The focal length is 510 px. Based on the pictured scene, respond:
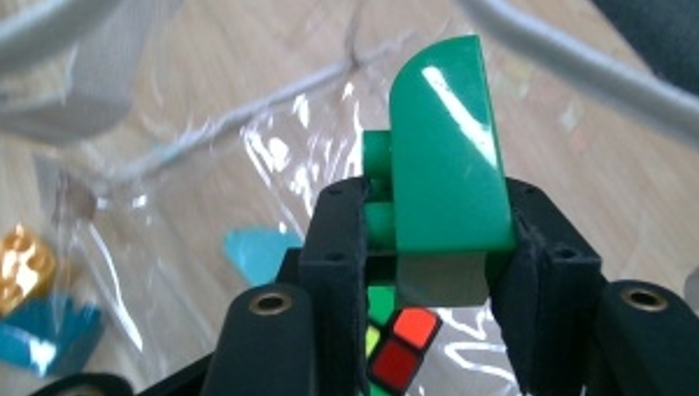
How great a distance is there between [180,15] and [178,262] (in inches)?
6.83

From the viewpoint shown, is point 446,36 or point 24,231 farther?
point 446,36

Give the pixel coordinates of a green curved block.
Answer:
(441, 159)

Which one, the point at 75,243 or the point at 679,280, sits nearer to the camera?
the point at 75,243

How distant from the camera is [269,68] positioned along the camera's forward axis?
33.1 centimetres

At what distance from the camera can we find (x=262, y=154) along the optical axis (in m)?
0.305

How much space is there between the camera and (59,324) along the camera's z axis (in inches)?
9.26

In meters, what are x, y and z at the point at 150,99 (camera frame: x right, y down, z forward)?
(-0.121, -0.061, 0.316)

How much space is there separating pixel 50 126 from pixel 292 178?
0.566 ft

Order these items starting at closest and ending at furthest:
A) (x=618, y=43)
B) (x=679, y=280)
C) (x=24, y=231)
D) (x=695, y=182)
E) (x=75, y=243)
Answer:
(x=24, y=231) → (x=75, y=243) → (x=679, y=280) → (x=695, y=182) → (x=618, y=43)

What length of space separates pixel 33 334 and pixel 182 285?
0.066 meters

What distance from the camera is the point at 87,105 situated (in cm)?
13.6

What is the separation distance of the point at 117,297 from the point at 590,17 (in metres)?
0.380

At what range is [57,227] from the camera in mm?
269

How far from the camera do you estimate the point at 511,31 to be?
0.105 meters

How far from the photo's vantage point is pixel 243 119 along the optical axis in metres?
0.310

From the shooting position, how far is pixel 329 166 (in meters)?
0.305

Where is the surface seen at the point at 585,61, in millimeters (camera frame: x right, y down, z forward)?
(48, -28, 99)
